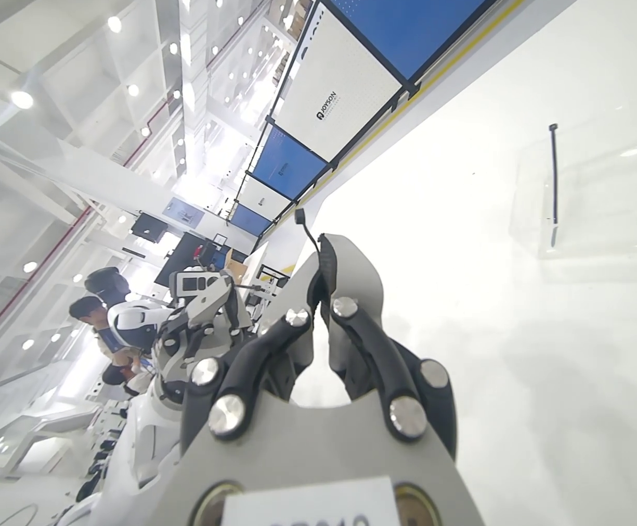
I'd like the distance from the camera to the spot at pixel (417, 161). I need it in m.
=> 0.42 meters.
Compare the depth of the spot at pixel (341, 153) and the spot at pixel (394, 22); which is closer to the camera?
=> Closer: the spot at pixel (394, 22)
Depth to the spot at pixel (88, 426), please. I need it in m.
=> About 4.34 meters.
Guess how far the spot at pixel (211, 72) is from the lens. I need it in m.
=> 4.70 meters, roughly.
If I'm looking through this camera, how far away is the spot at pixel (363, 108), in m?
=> Close to 2.21 meters.
